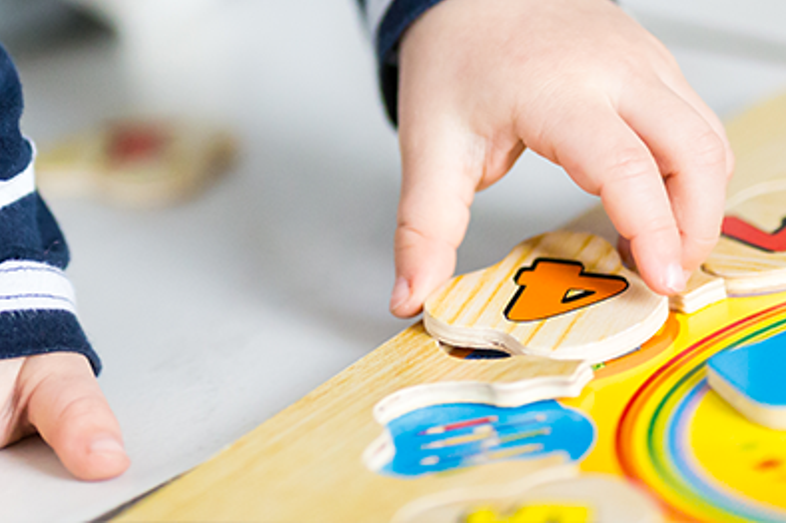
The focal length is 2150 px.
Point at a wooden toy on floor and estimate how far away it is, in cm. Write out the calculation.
Pixel: (136, 162)
Edge pixels: (36, 172), (234, 152)
Span in the image = sqrt((234 - 36)^2 + (172 - 152)^2) = 199 px
Actual span: about 5.7 cm
Distance = focal length * actual span / span in the image = 2150 * 5.7 / 199 = 61.6 cm
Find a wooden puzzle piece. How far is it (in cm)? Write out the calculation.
Pixel: (549, 302)
Edge pixels: (425, 306), (667, 300)
Span in the image = sqrt((667 - 425)^2 + (306 - 300)^2) = 242 px
Actual span: about 5.2 cm
Distance = focal length * actual span / span in the image = 2150 * 5.2 / 242 = 46.2 cm
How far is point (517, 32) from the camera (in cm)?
49.5
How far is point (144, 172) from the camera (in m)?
0.601
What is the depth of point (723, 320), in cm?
45.7
